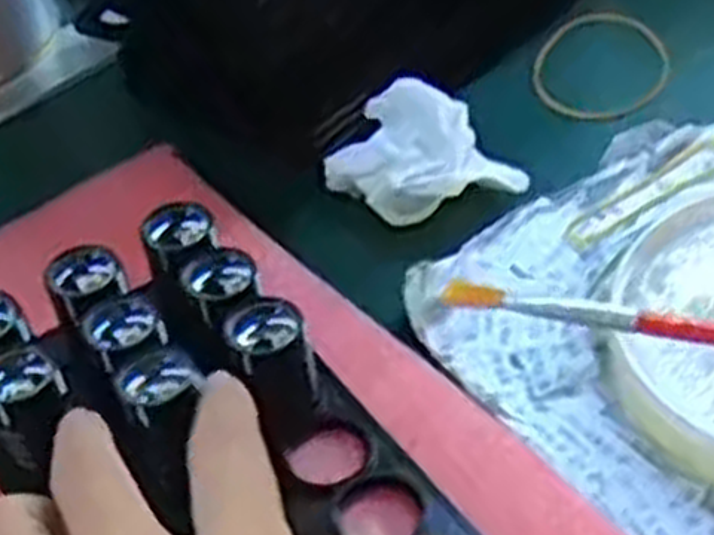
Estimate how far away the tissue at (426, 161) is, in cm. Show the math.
Edge pixels: (387, 87), (523, 193)
Real size ≈ 6.2 cm
Apparent size = √((523 − 387)² + (193 − 87)²) = 172 px
Focal length ≈ 1150 px
Depth = focal length × real size ÷ apparent size = 1150 × 6.2 ÷ 172 = 41.5 cm
